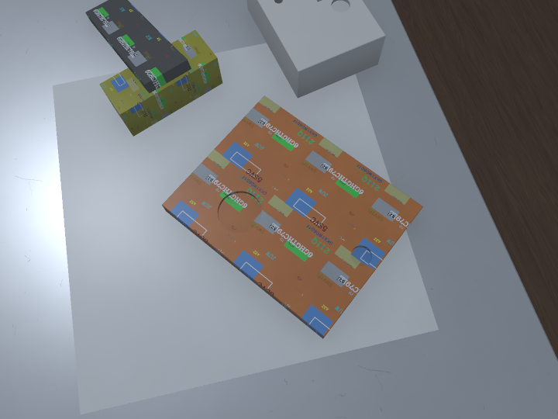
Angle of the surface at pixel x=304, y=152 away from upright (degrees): 90
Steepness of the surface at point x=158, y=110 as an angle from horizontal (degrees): 90
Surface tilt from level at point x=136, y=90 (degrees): 0
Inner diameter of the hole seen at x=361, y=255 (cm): 1.9
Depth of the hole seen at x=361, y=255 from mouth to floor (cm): 0.5
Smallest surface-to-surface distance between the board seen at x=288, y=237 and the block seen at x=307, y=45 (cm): 2.8
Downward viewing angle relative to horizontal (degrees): 70
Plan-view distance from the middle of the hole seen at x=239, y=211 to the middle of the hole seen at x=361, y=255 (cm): 12.0
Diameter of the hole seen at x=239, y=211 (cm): 4.2
